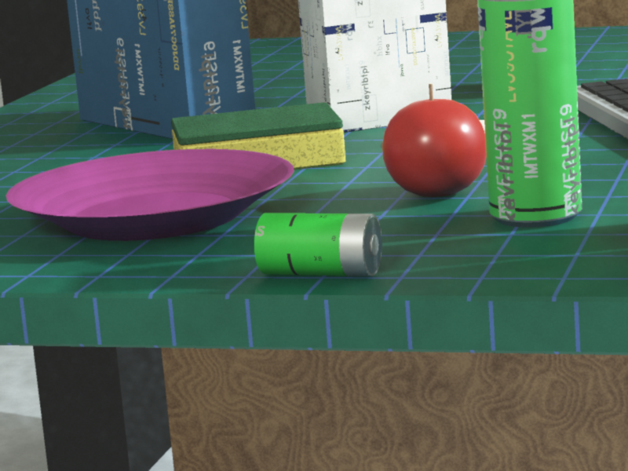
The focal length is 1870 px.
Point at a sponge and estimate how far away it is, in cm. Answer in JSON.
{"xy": [269, 133], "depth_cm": 124.4}
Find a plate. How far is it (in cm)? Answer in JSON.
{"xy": [151, 192], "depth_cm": 120.1}
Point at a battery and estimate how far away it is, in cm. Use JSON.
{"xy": [318, 244], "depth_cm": 97.9}
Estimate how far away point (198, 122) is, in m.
1.282
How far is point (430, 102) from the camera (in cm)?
113.4
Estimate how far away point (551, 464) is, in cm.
187.6
